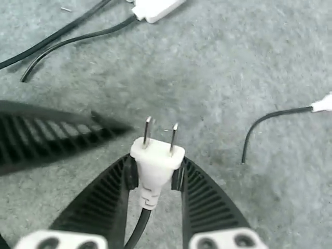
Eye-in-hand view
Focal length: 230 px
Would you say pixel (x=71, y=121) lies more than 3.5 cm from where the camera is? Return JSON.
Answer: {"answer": true}
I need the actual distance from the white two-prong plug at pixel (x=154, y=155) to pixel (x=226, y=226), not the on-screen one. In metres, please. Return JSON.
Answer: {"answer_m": 0.05}
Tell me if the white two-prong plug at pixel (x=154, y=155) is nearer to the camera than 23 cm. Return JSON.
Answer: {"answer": true}
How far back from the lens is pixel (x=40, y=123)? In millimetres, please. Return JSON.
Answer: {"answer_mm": 77}
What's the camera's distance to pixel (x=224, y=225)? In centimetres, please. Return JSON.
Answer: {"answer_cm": 8}
